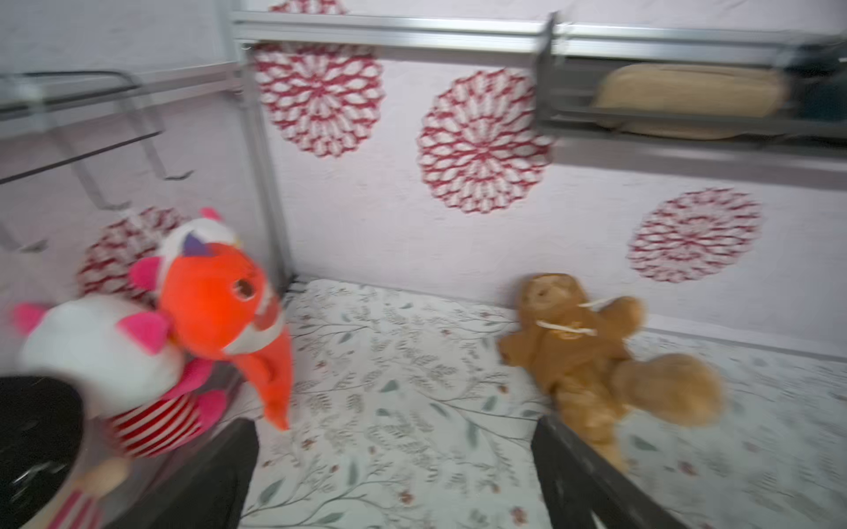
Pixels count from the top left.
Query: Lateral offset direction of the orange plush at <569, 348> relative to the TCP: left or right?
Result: right
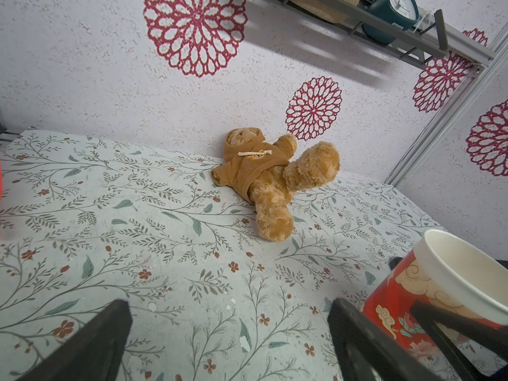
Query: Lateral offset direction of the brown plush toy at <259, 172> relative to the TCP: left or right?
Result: right
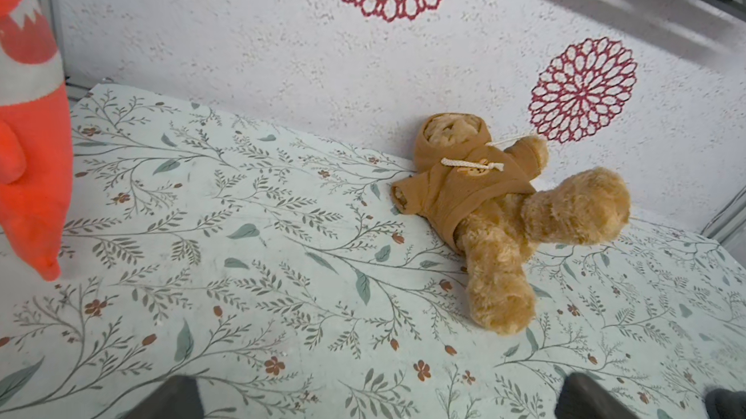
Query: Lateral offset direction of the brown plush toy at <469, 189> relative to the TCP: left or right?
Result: right
